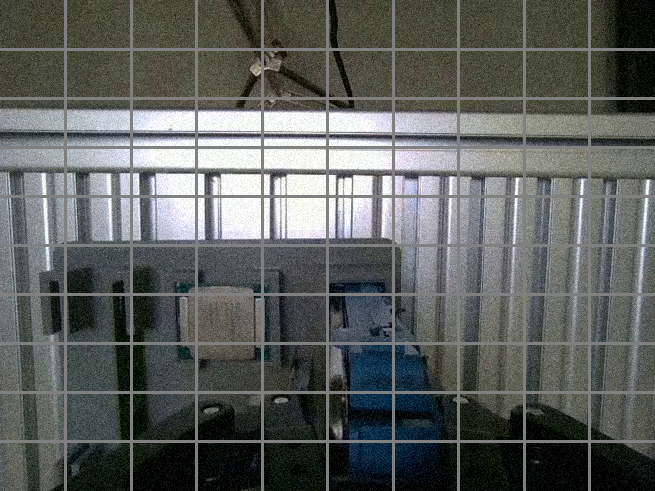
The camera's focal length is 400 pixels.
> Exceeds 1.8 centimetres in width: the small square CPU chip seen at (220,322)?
yes
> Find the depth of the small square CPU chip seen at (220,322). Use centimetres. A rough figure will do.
approx. 23 centimetres
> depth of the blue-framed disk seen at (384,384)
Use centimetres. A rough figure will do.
approx. 10 centimetres
